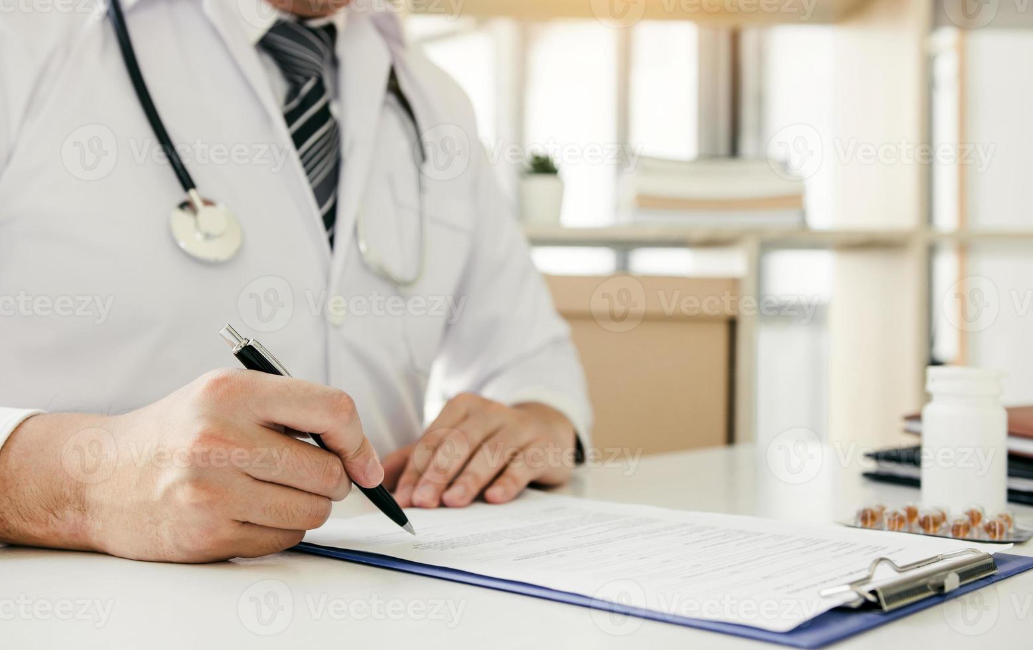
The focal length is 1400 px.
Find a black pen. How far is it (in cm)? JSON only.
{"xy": [275, 368], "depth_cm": 62.3}
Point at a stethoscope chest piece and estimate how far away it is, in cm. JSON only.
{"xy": [206, 229], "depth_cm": 84.8}
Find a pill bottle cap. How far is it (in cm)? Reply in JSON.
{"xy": [964, 381], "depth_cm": 71.6}
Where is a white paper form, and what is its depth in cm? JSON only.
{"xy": [645, 553], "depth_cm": 61.2}
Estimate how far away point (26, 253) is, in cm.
81.7
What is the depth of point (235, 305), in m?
0.88
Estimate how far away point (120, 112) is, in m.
0.86
